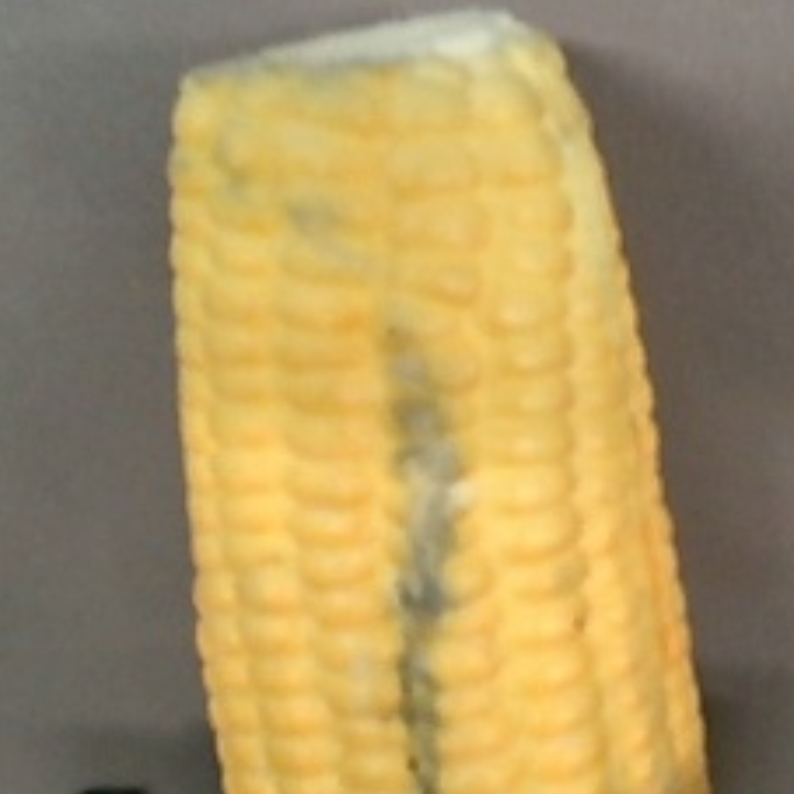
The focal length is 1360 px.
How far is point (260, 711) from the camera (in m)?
0.117
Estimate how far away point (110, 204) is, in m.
0.144
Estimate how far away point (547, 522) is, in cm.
11.3
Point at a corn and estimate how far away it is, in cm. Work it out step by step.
Pixel: (442, 620)
Endpoints: (200, 657), (678, 584)
Size in pixels = sqrt((678 - 200)^2 + (657 - 584)^2) = 484 px
Real size: about 4.3 cm
Depth = focal length * real size / size in pixels = 1360 * 4.3 / 484 = 12.1 cm
